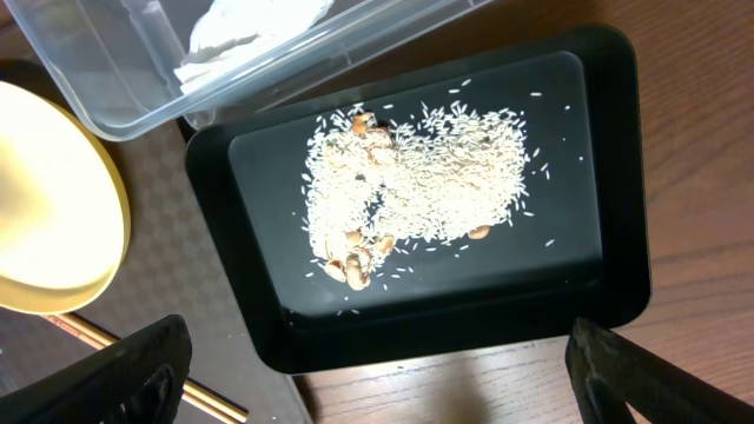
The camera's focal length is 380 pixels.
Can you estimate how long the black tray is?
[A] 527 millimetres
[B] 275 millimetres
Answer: [B] 275 millimetres
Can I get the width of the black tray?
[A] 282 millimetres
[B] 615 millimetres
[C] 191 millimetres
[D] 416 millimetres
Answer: [C] 191 millimetres
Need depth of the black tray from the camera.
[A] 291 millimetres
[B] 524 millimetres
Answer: [A] 291 millimetres
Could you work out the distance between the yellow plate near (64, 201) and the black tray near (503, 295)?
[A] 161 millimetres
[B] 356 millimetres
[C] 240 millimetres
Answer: [B] 356 millimetres
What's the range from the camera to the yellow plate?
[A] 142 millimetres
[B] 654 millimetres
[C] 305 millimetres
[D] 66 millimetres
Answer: [C] 305 millimetres
